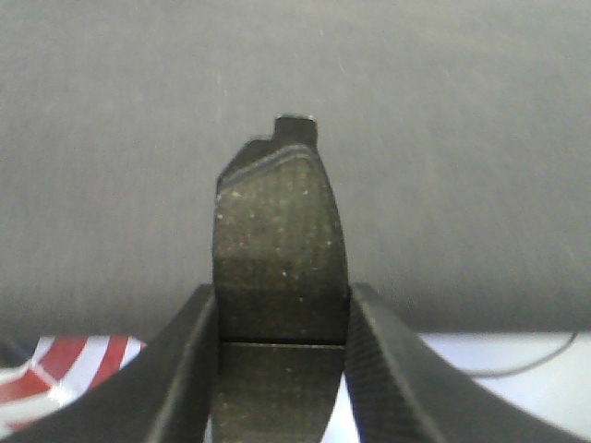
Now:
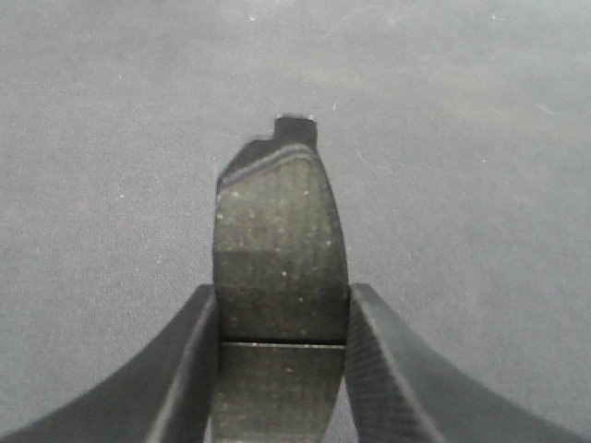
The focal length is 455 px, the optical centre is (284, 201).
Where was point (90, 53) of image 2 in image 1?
out of view
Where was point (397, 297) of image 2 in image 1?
[369, 166]
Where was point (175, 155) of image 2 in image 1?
[185, 67]
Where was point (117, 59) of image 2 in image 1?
out of view
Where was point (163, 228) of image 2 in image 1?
[176, 119]
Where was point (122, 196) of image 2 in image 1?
[141, 96]
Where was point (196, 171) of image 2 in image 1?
[202, 79]
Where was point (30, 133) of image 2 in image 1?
[62, 51]
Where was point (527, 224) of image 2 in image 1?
[480, 116]
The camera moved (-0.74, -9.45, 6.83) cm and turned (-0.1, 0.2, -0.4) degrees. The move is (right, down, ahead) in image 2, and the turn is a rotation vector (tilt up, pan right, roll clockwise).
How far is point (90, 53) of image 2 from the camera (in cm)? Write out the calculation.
Match in image 1: out of view, so can't triangulate
Depth ≈ 46.0 cm
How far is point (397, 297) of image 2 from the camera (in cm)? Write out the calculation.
Match in image 1: (369, 166)
Lens distortion: small
With the camera's turn undone = (369, 166) rotated by (0.1, -0.2, 0.4) degrees = (368, 166)
Parallax in y = 166 − 297 = -131 px
Pixels from centre = 166 − 201 = -35 px
Depth = (focal length × move down − pixels from centre × move ahead) ÷ parallax = (455 × (-9.45) − (-35) × 6.83) ÷ (-131) = (-4299.75 − (-239.05)) ÷ (-131) = -4060.7 ÷ (-131) = 31.0 cm
